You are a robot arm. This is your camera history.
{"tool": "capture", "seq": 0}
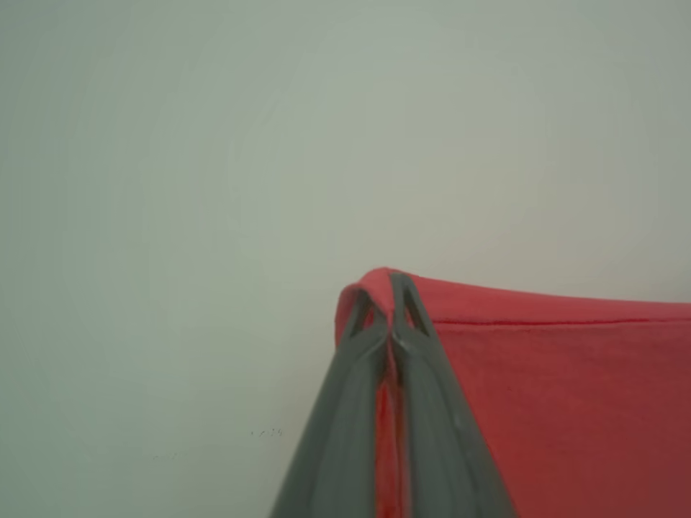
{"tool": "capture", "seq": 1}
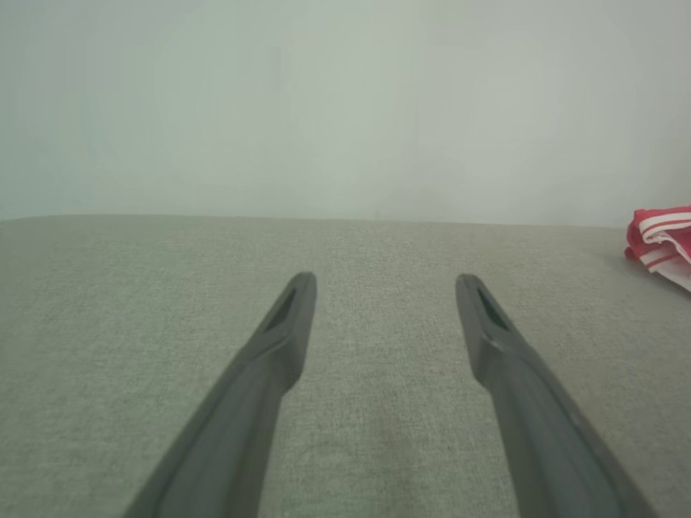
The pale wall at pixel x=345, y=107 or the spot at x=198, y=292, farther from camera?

the pale wall at pixel x=345, y=107

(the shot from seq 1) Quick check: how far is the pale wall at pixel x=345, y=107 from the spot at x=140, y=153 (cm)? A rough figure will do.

29 centimeters

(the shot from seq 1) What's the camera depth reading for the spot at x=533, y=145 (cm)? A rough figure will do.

52 centimeters

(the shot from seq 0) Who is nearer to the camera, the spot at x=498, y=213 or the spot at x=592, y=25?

the spot at x=498, y=213

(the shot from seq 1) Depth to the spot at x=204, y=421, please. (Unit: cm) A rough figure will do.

6 centimeters

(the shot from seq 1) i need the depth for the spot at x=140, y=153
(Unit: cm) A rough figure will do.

50 centimeters

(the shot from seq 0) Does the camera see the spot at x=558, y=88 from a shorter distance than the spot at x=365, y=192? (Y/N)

N

